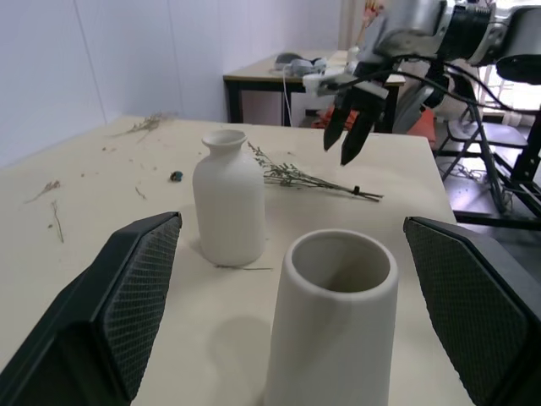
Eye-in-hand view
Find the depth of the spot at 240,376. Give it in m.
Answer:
0.245 m
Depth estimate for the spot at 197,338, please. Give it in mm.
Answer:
275 mm
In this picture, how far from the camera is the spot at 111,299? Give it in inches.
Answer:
2.4 in
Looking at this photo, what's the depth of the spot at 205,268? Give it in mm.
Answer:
354 mm
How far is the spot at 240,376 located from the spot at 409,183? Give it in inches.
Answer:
16.0 in
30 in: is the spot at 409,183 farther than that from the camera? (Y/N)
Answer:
N
